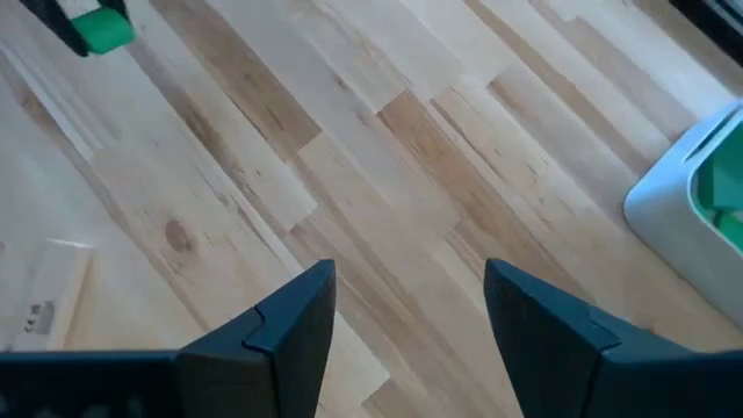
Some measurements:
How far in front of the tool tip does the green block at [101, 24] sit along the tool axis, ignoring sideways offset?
0.198 m
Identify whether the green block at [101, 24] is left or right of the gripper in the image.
Left
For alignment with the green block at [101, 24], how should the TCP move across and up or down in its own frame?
Left by 0.207 m, up by 0.086 m
